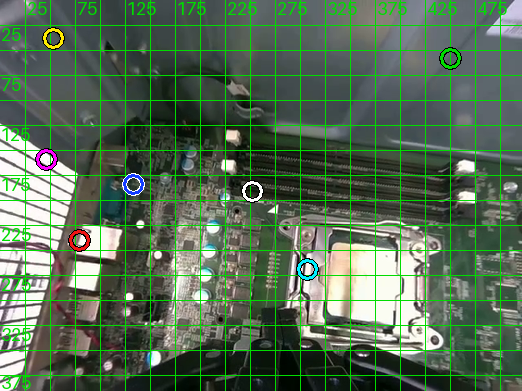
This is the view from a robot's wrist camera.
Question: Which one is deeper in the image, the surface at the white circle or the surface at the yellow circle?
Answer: the surface at the white circle

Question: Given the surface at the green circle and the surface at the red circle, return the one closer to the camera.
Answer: the surface at the green circle

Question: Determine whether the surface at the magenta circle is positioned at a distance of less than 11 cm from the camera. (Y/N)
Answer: N

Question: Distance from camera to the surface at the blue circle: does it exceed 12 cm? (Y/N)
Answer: Y

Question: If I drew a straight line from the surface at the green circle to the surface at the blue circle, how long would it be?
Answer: about 18.6 cm

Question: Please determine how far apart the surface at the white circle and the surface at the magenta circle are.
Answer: about 11.1 cm

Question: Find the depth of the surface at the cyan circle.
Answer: about 19.3 cm

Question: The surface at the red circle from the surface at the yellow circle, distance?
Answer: about 10.2 cm

